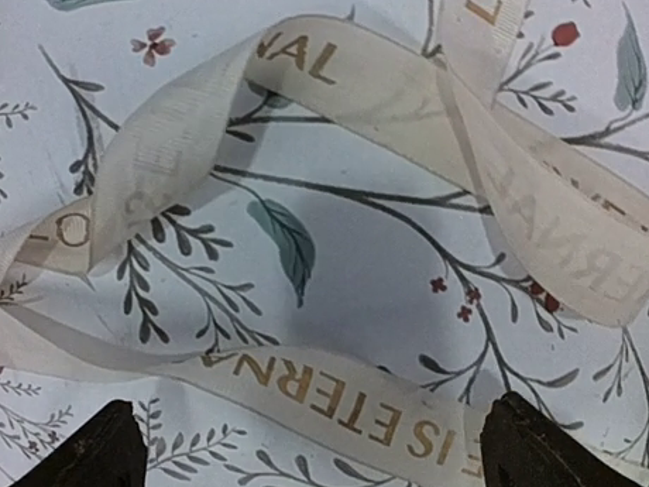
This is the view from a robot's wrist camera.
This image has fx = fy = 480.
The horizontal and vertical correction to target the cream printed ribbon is 5.4 centimeters right and 4.2 centimeters up.
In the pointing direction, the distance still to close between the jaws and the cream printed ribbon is 0.6 centimeters.
